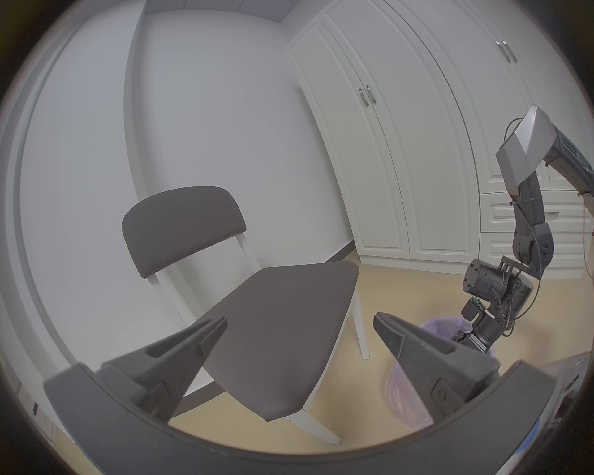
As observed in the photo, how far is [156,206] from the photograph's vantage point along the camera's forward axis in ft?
1.138

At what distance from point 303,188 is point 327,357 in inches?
42.44

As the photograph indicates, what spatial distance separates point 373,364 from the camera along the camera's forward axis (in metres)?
0.466

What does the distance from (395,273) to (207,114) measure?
152.8 cm

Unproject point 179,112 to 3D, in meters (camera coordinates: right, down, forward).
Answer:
(-0.660, -0.707, 0.621)

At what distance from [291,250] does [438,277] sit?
0.933 m

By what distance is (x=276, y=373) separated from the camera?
0.177 meters

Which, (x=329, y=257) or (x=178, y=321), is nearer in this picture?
(x=178, y=321)

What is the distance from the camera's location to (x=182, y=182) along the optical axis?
2.234 feet

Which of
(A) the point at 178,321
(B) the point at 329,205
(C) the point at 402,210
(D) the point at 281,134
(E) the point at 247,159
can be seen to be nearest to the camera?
(A) the point at 178,321

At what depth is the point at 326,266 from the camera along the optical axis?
1.448ft

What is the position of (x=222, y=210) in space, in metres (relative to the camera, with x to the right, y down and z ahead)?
(-0.253, -0.095, 0.515)

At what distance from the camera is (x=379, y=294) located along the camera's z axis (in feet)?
2.668

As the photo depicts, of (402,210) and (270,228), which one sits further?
(270,228)

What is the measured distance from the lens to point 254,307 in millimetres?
356

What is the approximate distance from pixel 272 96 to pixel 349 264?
1315mm

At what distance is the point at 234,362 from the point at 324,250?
3.642ft

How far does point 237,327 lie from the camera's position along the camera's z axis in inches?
11.74

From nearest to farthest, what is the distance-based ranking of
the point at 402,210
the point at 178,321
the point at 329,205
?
the point at 178,321 < the point at 402,210 < the point at 329,205

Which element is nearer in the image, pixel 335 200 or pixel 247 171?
pixel 247 171

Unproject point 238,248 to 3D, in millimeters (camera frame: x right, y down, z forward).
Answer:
(-322, 59, 861)

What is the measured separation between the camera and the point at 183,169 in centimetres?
68.1

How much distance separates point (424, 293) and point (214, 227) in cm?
99.8
